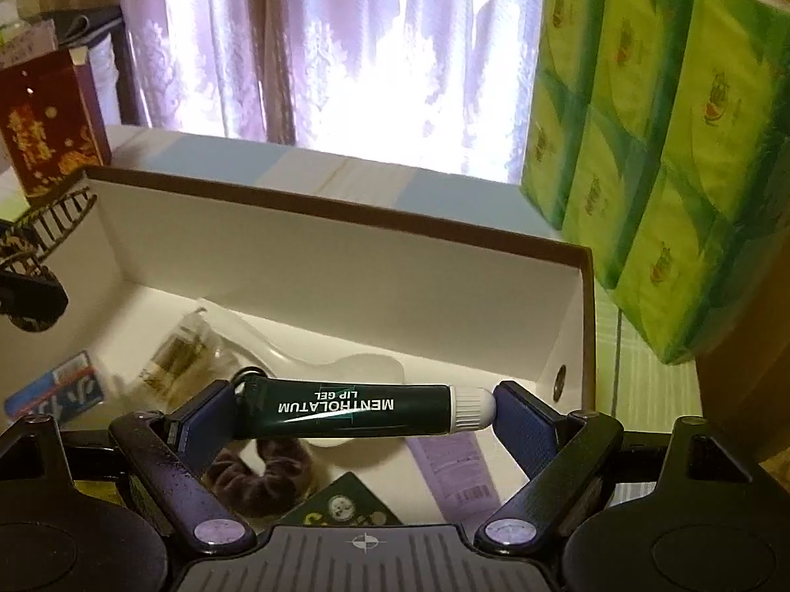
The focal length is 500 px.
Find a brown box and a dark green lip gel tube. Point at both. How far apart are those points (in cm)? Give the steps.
Brown box: pixel (42, 102), depth: about 40.4 cm
Dark green lip gel tube: pixel (275, 407), depth: about 13.5 cm
Offset across the image: about 36.5 cm
Depth offset = 40.4 - 13.5 = 26.9 cm
Total distance = sqrt(offset across the image^2 + depth offset^2) = sqrt(36.5^2 + 26.9^2) = 45.3 cm
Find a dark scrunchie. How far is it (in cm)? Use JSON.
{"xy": [249, 494], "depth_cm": 22.4}
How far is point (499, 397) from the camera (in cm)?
13.1
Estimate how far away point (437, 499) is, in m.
0.250
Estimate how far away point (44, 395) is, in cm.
26.2
